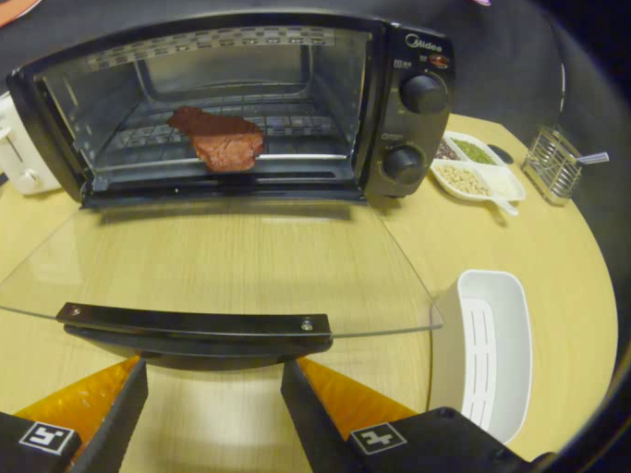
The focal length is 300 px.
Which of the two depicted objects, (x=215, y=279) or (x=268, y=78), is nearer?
(x=215, y=279)

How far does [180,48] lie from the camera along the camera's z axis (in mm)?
203

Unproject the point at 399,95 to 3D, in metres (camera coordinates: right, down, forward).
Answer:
(0.072, -0.116, 0.192)

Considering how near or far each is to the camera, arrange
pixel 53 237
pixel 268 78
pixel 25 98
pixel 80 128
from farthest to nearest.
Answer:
pixel 268 78 → pixel 53 237 → pixel 80 128 → pixel 25 98

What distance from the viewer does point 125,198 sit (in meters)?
0.238

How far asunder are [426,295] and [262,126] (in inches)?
9.76

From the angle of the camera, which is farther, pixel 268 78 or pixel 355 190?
pixel 268 78

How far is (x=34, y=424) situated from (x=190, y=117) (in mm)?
304

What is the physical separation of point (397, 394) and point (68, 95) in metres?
0.379

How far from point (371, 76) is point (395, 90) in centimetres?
2.0

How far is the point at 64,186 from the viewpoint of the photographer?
209 millimetres

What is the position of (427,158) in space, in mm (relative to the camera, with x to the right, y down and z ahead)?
(105, -77, 245)

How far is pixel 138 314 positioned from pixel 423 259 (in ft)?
0.759

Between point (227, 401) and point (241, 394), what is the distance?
1.0 cm

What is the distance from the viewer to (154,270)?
8.41 inches

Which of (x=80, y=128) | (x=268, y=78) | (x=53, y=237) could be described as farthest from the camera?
(x=268, y=78)

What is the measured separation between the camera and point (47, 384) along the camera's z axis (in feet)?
0.408

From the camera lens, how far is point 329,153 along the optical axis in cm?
26.8

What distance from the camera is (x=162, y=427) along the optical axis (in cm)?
13.2

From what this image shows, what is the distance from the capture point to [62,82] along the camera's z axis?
5.84 inches

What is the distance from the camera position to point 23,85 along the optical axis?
0.113 m

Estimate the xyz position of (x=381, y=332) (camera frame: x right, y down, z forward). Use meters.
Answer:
(0.052, 0.077, 0.205)
